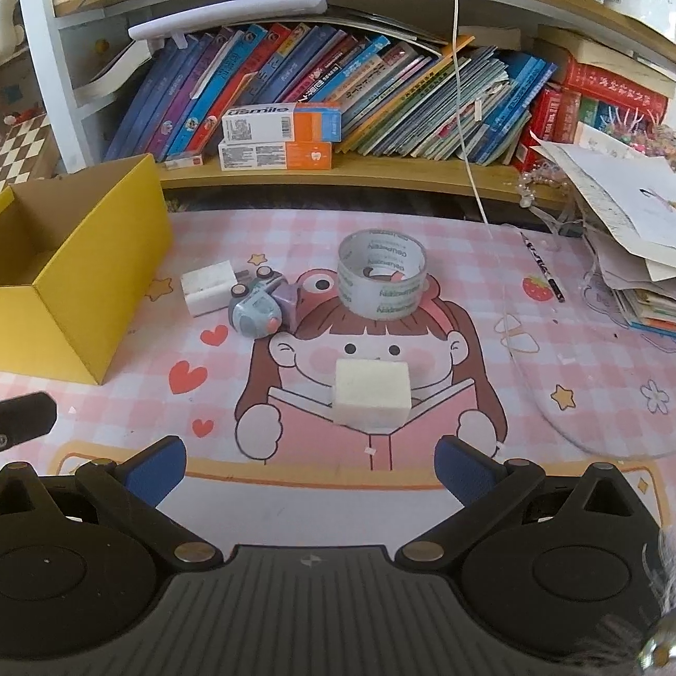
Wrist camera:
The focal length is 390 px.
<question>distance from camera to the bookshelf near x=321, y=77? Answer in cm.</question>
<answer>40.1 centimetres</answer>
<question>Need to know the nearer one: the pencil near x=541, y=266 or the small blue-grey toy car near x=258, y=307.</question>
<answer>the small blue-grey toy car</answer>
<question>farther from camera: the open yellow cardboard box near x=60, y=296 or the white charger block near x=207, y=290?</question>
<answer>the white charger block</answer>
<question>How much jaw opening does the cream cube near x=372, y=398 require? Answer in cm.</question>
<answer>5.4 centimetres</answer>
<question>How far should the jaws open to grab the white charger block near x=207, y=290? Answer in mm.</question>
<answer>50 millimetres</answer>
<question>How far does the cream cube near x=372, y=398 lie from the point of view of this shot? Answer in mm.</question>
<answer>257 millimetres</answer>
